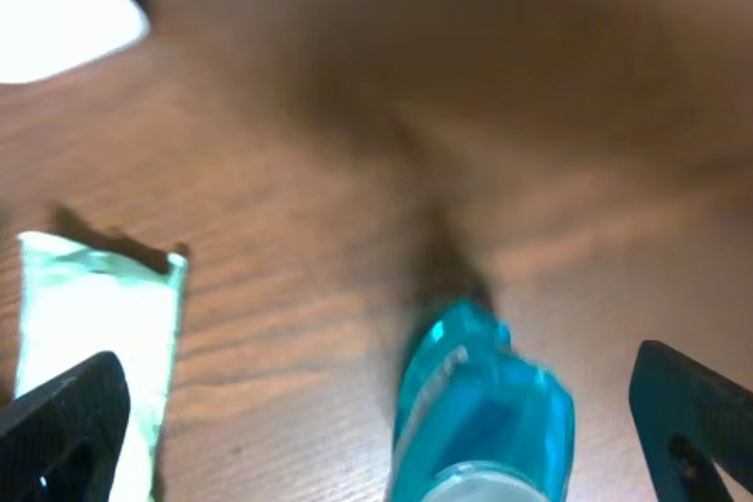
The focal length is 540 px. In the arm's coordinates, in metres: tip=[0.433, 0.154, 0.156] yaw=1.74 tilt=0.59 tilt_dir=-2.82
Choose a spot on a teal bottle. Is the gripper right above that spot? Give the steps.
Teal bottle: pixel (484, 418)
Going straight down, the gripper lands at: (405, 329)
Error right in the image ≈ 0.024 m
Error up in the image ≈ -0.010 m
Image right, in the arm's axes = (cos(yaw), sin(yaw)) = (cos(1.74), sin(1.74)) = (-0.168, 0.986)
Image up, in the arm's axes = (-sin(yaw), cos(yaw)) = (-0.986, -0.168)
Move = error right * image right + error up * image up = 0.024 * (-0.168, 0.986) + (-0.010) * (-0.986, -0.168) = (0.006, 0.025) m
New position = tip + move = (0.433, 0.154) + (0.006, 0.025) = (0.439, 0.179) m
Length of the move = sqrt(0.006^2 + 0.025^2) = 0.026 m
Lined up (within 0.02 m)? 0.026 >= 0.02, so no
